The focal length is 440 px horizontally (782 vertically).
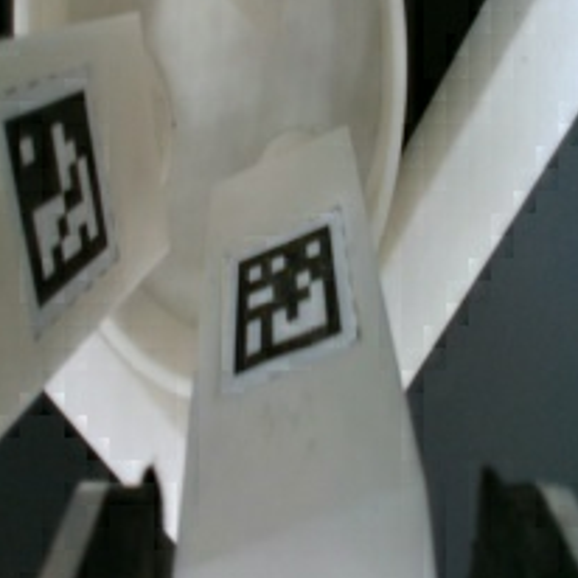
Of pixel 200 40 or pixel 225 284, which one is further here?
pixel 200 40

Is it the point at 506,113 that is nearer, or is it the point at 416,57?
the point at 506,113

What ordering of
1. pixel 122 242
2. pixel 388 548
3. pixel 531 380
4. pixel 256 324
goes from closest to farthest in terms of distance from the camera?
pixel 388 548 → pixel 256 324 → pixel 122 242 → pixel 531 380

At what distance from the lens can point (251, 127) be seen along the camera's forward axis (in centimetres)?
13.9

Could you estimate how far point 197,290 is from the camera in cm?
14.7

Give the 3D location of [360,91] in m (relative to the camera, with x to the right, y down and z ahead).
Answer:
(0.021, -0.033, 0.131)

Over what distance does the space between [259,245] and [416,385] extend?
3.39 inches

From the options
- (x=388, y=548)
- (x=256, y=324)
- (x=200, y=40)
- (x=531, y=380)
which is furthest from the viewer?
(x=531, y=380)

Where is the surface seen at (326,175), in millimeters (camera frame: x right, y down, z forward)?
(9, -15, 105)

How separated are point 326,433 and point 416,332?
0.062m

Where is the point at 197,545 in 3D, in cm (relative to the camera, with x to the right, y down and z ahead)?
(-1.4, 2.2, 6.8)

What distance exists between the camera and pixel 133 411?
13.5cm

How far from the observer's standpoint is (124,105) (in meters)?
0.108

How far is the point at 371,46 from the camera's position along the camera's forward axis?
12.6 centimetres

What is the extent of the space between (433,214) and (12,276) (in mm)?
97

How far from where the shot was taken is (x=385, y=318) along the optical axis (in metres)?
0.079

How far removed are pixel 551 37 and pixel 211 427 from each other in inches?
3.77

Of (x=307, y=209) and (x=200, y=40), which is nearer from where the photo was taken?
(x=307, y=209)

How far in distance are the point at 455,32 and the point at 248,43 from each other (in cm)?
6.4

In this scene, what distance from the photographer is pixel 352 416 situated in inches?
2.78

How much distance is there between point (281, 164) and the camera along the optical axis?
11.4 cm

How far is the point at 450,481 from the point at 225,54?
120 mm

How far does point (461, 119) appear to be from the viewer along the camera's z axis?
11.5 cm
